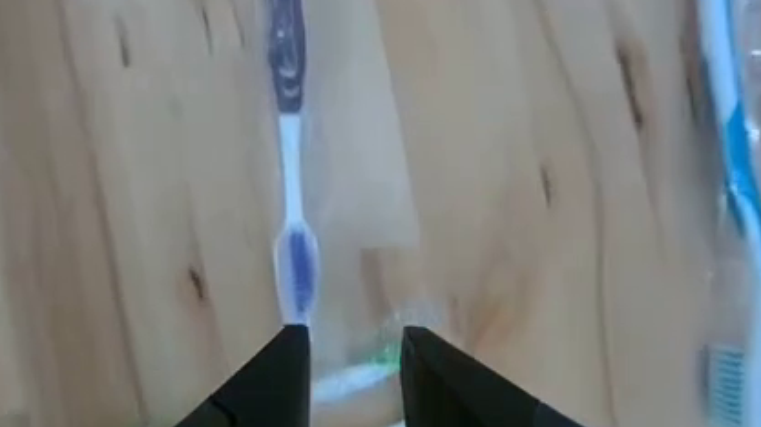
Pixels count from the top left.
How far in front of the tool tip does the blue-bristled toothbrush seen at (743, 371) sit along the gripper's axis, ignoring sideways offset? 2.8 in
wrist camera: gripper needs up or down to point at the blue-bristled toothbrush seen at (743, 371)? Down
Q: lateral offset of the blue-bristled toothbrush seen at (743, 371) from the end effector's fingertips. Right by 5.3 in
